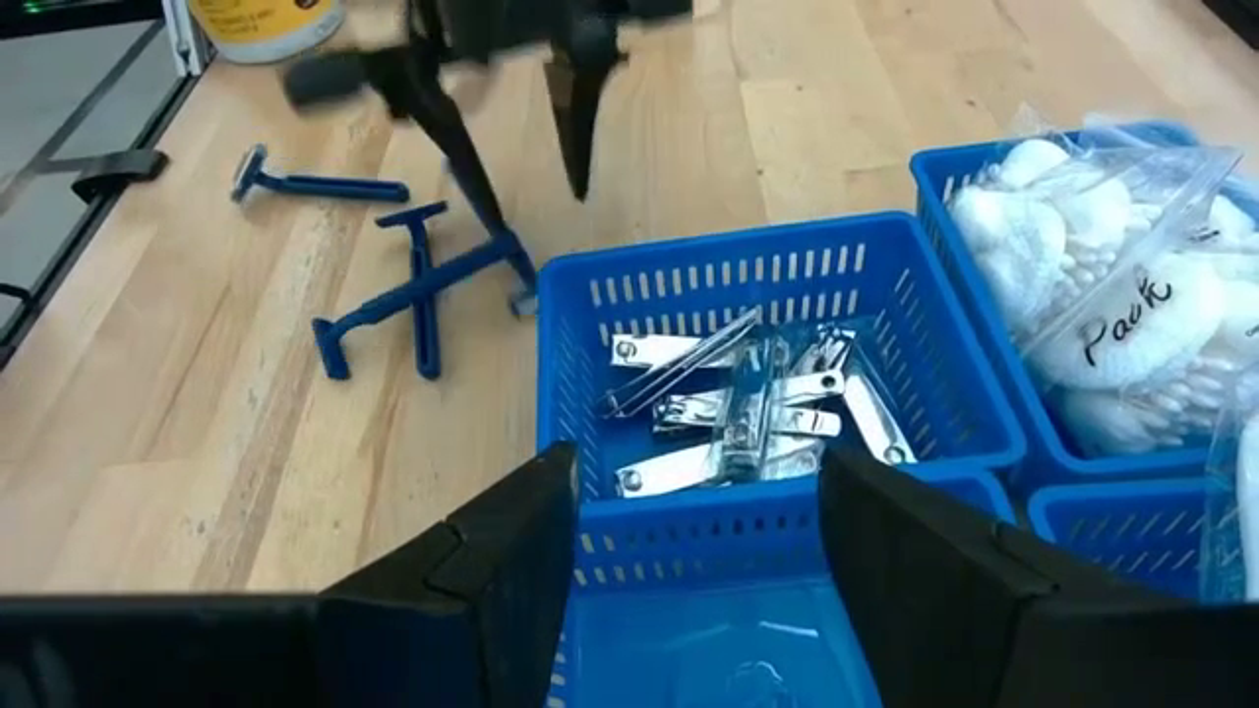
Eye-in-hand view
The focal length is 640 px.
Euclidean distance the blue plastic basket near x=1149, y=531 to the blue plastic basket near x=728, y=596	132 mm
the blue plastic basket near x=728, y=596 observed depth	227 mm
